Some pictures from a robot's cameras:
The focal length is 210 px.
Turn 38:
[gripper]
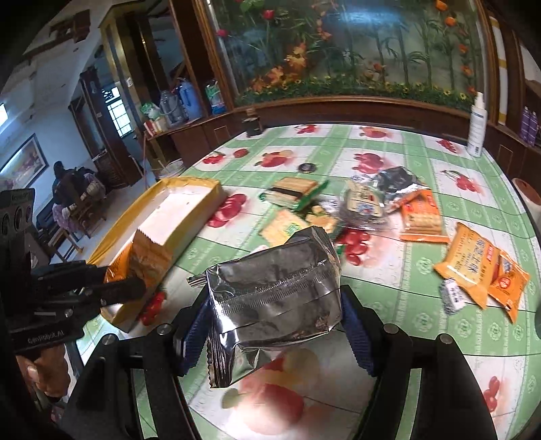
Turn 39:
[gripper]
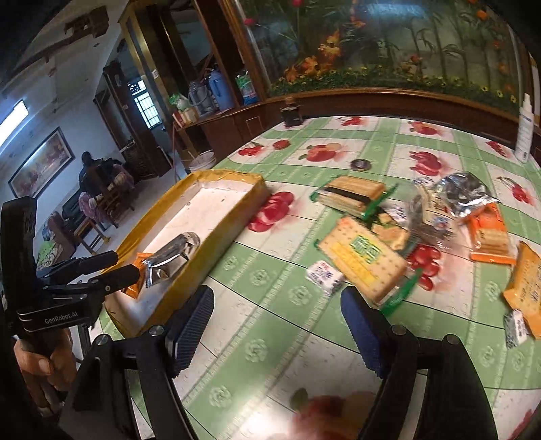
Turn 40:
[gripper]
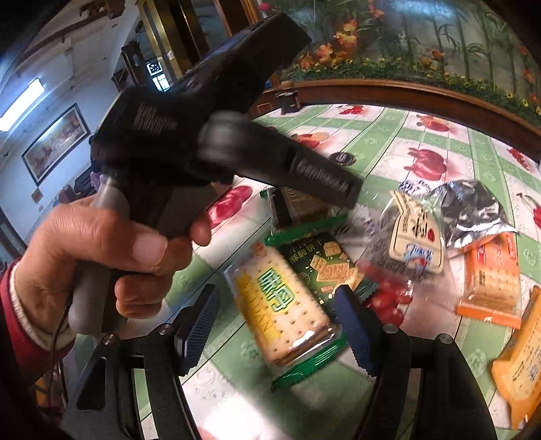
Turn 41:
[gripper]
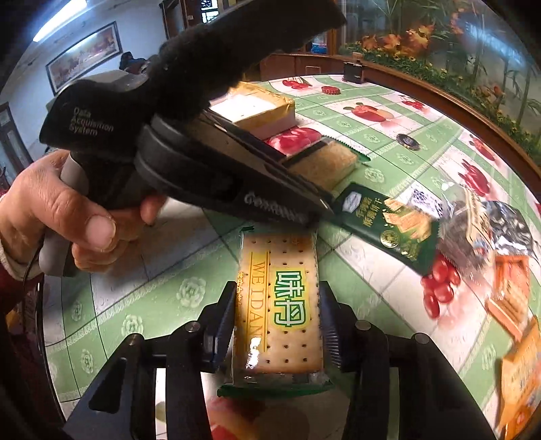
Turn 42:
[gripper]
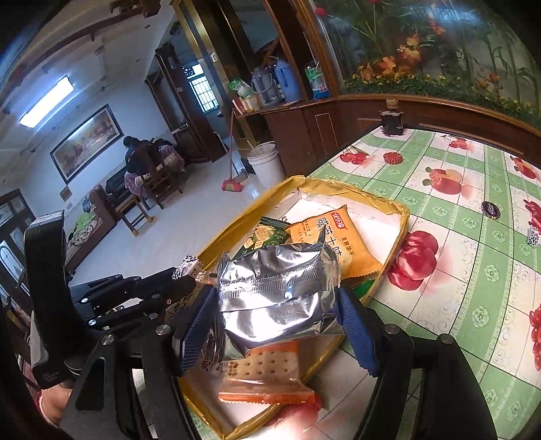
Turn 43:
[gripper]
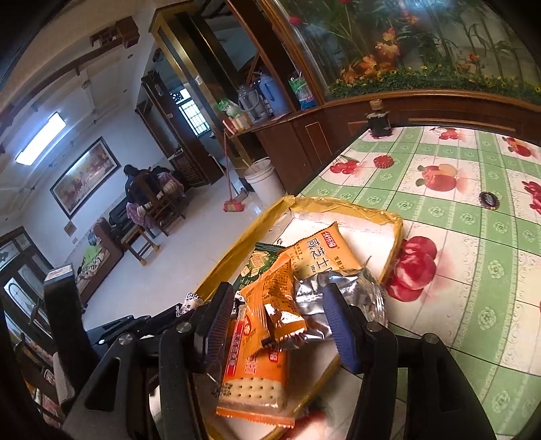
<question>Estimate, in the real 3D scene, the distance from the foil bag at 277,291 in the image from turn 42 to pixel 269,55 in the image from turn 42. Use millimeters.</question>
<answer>2063 millimeters.</answer>
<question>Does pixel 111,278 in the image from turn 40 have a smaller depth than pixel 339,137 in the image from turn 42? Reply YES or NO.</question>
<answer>YES.</answer>
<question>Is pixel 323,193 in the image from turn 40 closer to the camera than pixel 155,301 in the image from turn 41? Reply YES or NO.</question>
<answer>YES.</answer>
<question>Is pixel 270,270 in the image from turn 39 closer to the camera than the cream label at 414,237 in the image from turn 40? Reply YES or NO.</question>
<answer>NO.</answer>
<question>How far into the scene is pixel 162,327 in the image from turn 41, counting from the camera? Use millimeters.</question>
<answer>116 millimeters.</answer>
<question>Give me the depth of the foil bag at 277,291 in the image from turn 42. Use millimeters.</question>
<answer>108 millimeters.</answer>
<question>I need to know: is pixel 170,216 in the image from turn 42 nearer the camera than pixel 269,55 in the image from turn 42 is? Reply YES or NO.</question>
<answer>NO.</answer>
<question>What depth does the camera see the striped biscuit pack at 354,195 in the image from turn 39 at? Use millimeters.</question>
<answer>214 millimeters.</answer>
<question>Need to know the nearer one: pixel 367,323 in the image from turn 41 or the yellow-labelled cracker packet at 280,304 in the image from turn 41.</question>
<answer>Pixel 367,323 in the image from turn 41.</answer>
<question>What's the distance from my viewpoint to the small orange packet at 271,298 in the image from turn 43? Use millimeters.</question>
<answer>150 millimeters.</answer>
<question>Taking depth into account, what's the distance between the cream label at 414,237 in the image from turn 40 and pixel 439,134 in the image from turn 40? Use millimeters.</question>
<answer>316 millimeters.</answer>
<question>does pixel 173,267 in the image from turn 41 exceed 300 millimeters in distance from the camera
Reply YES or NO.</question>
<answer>NO.</answer>
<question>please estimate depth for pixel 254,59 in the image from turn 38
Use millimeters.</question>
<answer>1036 millimeters.</answer>
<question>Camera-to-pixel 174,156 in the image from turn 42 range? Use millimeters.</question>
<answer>2825 millimeters.</answer>
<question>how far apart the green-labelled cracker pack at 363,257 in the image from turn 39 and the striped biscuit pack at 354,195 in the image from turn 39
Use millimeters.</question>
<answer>76 millimeters.</answer>
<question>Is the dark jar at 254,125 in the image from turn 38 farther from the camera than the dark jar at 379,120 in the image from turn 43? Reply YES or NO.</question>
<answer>YES.</answer>
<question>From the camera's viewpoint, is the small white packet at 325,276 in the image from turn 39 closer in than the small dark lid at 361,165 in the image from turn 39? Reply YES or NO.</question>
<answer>YES.</answer>
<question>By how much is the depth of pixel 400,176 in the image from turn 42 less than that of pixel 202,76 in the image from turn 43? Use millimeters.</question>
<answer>1188 millimeters.</answer>
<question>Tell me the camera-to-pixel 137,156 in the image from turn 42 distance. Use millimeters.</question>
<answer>2309 millimeters.</answer>
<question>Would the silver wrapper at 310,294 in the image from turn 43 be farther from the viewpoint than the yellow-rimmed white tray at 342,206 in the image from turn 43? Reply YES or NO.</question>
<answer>NO.</answer>
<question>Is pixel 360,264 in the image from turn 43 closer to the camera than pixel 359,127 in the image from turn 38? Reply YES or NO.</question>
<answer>YES.</answer>
